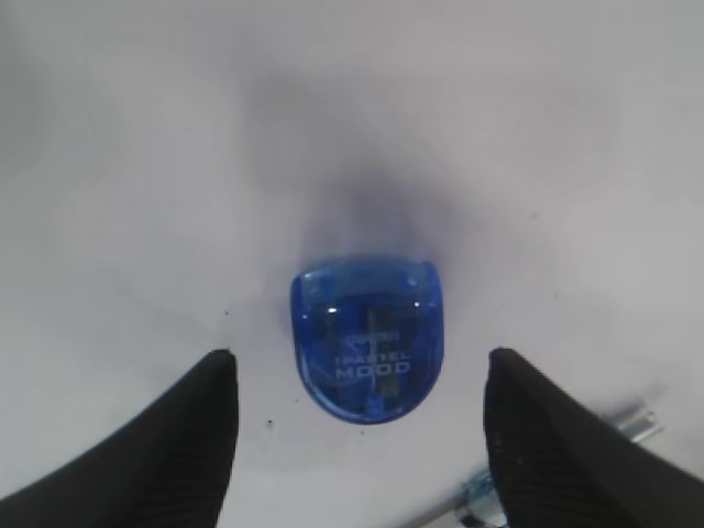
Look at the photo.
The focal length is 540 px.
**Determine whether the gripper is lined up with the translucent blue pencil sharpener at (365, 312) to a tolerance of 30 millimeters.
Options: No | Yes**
Yes

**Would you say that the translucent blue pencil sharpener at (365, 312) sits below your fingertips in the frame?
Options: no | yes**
no

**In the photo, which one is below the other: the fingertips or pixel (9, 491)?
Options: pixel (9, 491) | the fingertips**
pixel (9, 491)

